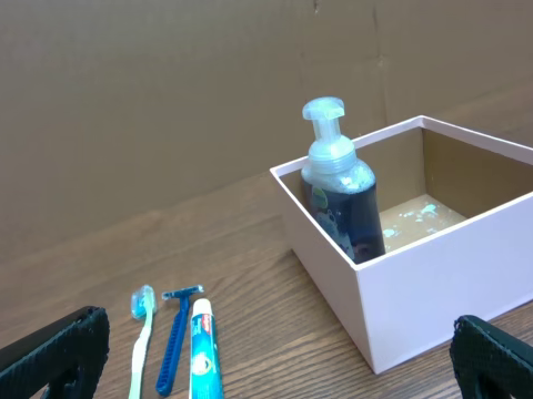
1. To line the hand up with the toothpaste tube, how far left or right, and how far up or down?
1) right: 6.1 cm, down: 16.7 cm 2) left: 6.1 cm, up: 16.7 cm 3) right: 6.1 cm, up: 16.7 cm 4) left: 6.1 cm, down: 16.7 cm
4)
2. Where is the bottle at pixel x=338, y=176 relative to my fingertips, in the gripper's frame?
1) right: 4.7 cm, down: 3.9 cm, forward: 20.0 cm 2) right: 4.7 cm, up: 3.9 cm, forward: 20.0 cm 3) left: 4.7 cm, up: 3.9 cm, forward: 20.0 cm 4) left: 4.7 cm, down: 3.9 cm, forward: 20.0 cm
1)
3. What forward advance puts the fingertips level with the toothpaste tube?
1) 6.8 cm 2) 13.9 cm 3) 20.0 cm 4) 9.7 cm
2)
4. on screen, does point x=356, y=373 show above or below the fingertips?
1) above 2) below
2)
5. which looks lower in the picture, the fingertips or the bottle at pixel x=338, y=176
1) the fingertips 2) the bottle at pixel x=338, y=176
1)
